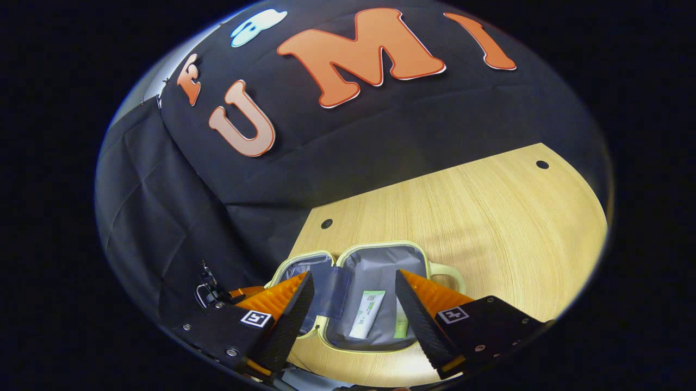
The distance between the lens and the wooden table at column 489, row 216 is 33.4 cm.
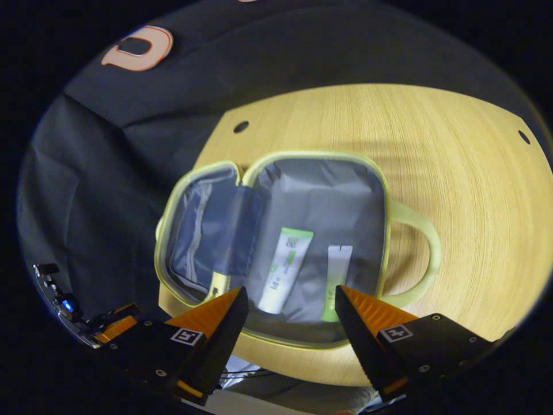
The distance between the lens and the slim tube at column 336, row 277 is 23.1 cm.
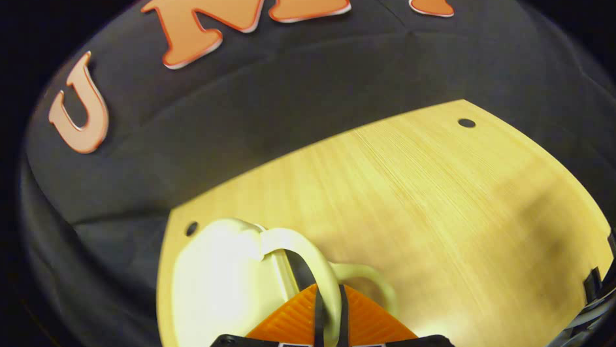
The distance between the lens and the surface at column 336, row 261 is 33.1 cm.
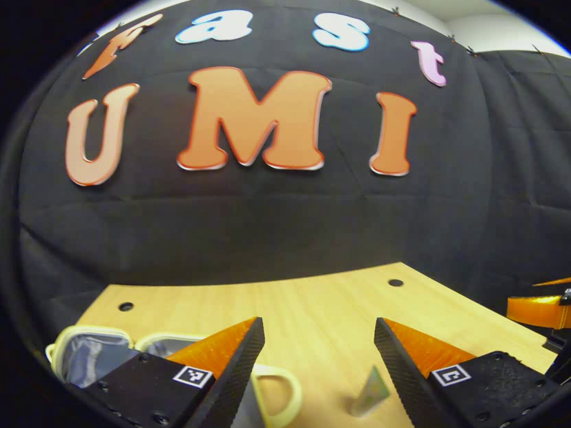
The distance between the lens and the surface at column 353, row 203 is 66.9 cm.
